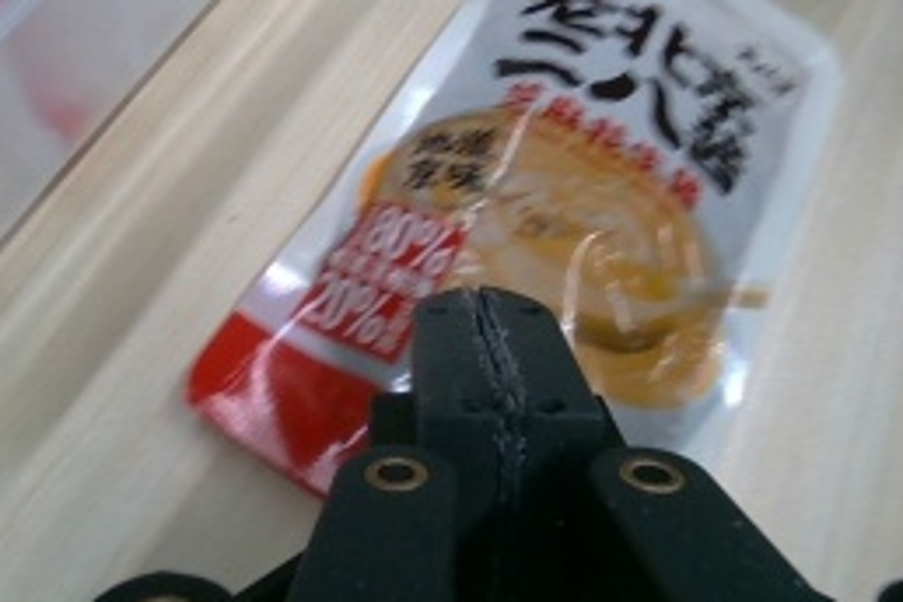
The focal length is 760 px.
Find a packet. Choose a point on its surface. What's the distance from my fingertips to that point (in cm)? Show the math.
Where the fingertips would meet: pixel (474, 355), depth: about 11.4 cm
Packet: pixel (575, 173), depth: about 14.8 cm
Ahead = object depth - fingertip depth = 14.8 - 11.4 = 3.4 cm
Right of the fingertips: about 2.3 cm
Down from the fingertips: about -3.3 cm
Total distance = sqrt(ahead^2 + right^2 + down^2) = sqrt(3.4^2 + 2.3^2 + (-3.3)^2) = 5.3 cm
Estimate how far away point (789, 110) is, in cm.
18.1
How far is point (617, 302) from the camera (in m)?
0.14
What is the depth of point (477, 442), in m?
0.07
